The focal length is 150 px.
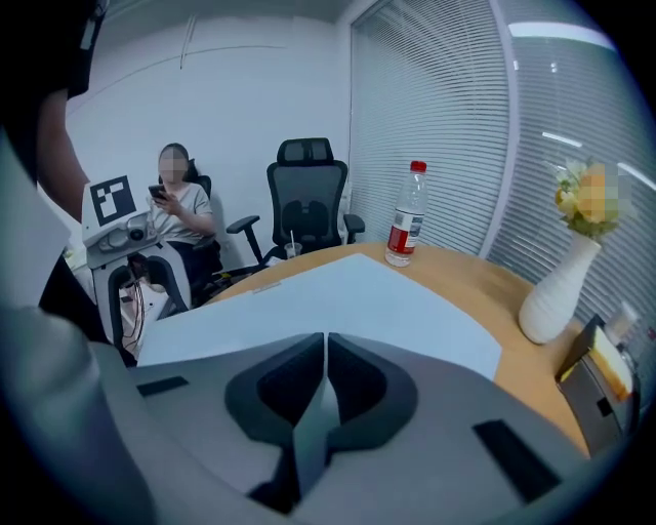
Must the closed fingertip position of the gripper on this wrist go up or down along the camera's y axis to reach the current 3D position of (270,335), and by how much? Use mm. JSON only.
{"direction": "down", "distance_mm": 20}

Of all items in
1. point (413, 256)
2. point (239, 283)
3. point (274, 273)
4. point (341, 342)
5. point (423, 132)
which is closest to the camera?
point (341, 342)

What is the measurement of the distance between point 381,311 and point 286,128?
146.1 centimetres

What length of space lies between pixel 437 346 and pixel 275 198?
1086 mm

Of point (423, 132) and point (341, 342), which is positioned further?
point (423, 132)

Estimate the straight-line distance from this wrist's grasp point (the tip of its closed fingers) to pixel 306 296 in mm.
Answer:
68

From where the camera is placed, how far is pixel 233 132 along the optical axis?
2.925 ft

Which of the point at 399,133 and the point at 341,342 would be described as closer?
the point at 341,342

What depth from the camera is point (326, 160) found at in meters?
0.87

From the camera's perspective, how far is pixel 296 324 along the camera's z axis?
14.3cm

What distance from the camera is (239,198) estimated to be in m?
1.17

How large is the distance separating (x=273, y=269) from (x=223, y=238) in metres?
1.29

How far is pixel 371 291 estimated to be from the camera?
0.567ft

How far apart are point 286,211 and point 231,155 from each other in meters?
0.71

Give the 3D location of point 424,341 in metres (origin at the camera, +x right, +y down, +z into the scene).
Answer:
(0.092, 0.080, 0.124)

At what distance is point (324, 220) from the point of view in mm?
1010

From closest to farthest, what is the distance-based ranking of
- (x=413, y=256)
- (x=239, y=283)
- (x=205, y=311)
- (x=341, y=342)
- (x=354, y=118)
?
(x=341, y=342), (x=205, y=311), (x=239, y=283), (x=413, y=256), (x=354, y=118)

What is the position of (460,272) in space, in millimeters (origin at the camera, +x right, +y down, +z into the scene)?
(346, 35, 333)

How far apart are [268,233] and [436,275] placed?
4.664 feet

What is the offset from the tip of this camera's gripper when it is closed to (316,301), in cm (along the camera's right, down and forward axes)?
(-0.7, -0.7, 5.6)

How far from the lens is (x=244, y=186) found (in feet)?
3.73

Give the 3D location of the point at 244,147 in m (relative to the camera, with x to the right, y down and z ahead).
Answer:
(-0.672, -0.892, 0.982)

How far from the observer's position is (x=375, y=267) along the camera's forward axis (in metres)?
0.22

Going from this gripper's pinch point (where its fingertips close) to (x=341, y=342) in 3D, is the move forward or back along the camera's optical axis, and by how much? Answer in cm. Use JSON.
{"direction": "back", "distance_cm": 2.3}

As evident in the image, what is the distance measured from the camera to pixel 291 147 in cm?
83.4

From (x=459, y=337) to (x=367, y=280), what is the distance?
12.5 cm

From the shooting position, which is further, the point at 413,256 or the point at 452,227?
the point at 452,227
